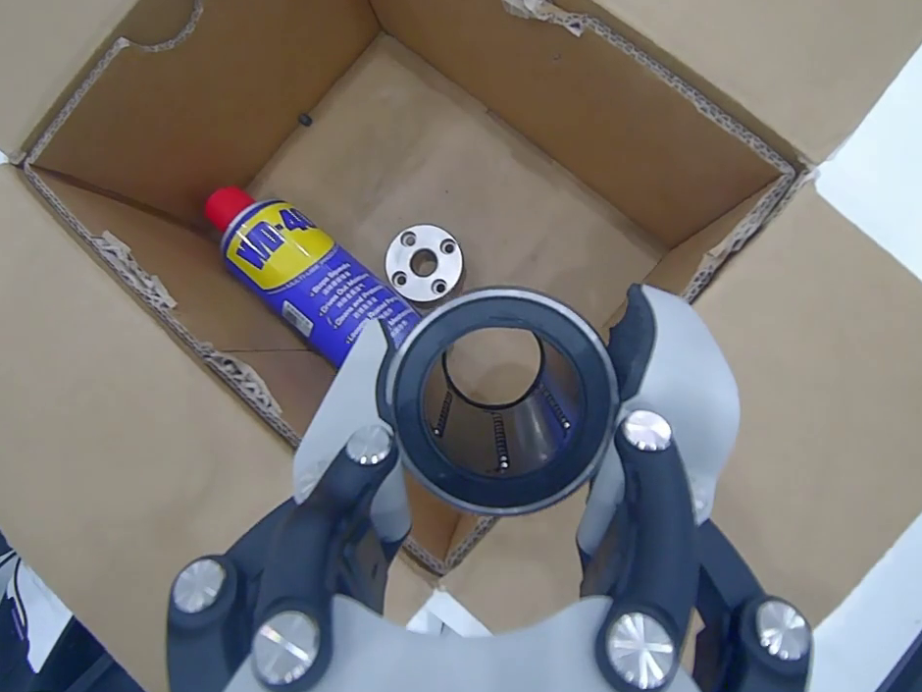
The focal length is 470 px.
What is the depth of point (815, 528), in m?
0.18
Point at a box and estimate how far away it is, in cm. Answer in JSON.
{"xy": [598, 53], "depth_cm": 21.6}
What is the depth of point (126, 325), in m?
0.21
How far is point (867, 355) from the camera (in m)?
0.18
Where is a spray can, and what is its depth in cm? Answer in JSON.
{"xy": [276, 251], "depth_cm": 30.5}
